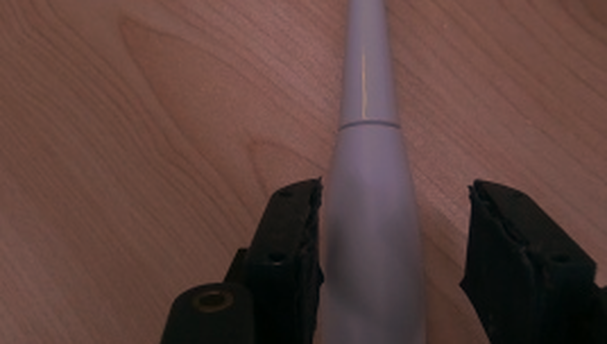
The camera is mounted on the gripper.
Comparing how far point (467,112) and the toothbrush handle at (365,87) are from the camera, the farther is point (467,112).
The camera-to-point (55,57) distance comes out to 16 cm.
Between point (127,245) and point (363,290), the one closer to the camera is point (363,290).
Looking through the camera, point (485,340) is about 12 cm away.
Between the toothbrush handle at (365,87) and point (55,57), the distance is 10 cm.
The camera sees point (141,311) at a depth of 14 cm.
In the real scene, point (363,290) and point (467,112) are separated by 7 cm, point to point.
